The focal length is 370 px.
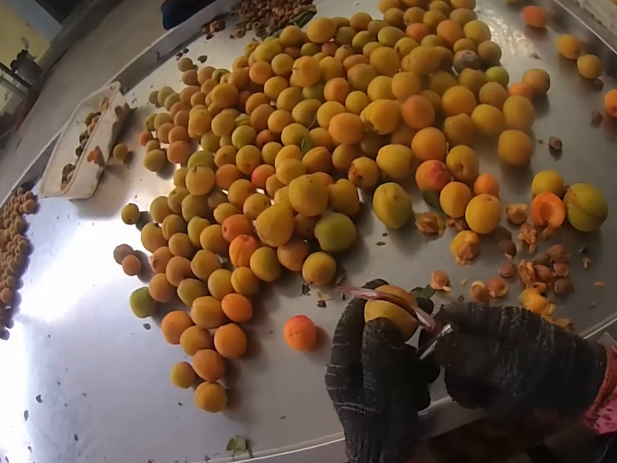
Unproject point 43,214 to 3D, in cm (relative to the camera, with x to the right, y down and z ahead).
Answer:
(-79.9, -5.7, 88.6)

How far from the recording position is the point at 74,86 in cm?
214.1

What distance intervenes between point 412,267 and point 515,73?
0.33 metres

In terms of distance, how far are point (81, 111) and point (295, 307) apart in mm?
874

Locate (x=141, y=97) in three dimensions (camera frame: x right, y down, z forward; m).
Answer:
(-0.444, -0.348, 0.841)

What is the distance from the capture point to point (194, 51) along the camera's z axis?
805mm

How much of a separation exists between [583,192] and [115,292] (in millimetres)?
732

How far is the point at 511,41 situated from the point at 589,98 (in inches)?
6.13

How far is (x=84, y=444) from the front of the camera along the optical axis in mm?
510

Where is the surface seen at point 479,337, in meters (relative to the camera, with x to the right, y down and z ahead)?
(0.109, 0.068, 0.209)

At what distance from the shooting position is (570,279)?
318mm

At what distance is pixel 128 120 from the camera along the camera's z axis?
827mm

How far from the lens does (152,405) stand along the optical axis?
0.48 meters

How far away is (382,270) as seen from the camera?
1.441 feet

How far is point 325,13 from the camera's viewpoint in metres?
0.66

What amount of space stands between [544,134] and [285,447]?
515 millimetres

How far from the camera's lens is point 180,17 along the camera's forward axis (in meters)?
0.82

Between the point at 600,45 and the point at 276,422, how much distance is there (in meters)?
0.69
